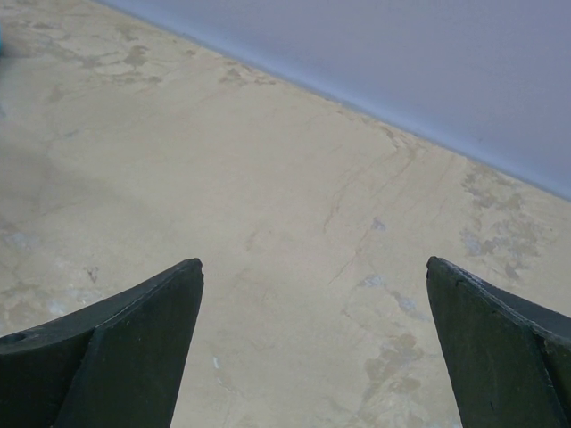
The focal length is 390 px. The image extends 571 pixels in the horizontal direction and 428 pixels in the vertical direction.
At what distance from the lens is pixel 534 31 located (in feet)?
1.360

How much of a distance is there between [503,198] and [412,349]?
0.856ft

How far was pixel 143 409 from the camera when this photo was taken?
9.6cm

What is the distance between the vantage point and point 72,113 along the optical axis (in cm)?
43.6

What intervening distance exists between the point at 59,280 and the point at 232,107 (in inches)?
10.84

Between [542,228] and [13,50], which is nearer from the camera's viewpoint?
[542,228]

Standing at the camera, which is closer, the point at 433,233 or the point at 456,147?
the point at 433,233

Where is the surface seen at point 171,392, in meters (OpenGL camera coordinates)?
(-0.033, -0.052, -0.114)

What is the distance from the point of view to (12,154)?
1.276ft

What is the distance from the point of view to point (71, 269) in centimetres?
32.8

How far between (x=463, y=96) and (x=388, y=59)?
0.111m

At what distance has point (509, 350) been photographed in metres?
0.078

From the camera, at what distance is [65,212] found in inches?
14.14

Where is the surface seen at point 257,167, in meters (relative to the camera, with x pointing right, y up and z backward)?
(-0.030, 0.052, -0.433)

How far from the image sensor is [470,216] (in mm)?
443

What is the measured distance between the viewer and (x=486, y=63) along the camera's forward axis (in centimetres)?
45.8

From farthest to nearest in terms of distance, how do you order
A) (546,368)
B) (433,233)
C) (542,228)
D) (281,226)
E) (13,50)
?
(13,50) > (542,228) > (433,233) > (281,226) > (546,368)

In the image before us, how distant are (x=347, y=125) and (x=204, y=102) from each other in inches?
7.18

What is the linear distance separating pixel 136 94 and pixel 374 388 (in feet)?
1.348

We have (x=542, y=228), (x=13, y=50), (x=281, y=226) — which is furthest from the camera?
(x=13, y=50)

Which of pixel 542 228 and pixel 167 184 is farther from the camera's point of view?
pixel 542 228

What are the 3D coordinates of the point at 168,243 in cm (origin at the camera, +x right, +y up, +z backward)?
(-10.4, -2.7, -35.6)

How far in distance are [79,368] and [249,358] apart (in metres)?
0.246
